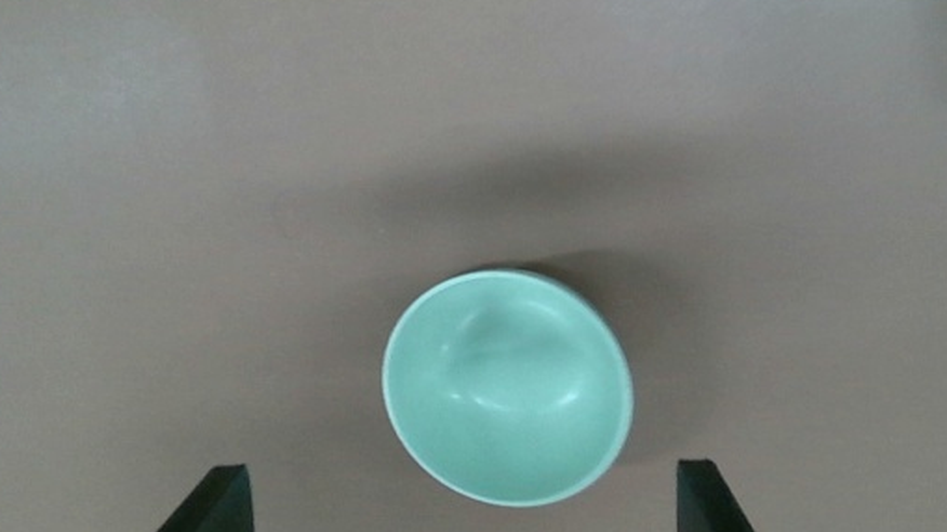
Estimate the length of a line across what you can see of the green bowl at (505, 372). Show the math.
True size ≈ 13.8 cm
Edges: (384, 387), (631, 387)
Size in pixels = 631 − 384 = 247 px
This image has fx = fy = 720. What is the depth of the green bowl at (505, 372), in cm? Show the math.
Distance = focal length × true size ÷ size in pixels = 720 × 13.8 ÷ 247 = 40.2 cm
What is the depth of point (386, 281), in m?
0.446
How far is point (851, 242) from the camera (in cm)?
38.6
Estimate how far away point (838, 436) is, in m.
0.410
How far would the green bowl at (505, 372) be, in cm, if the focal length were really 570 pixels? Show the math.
Distance = focal length × true size ÷ size in pixels = 570 × 13.8 ÷ 247 = 31.8 cm
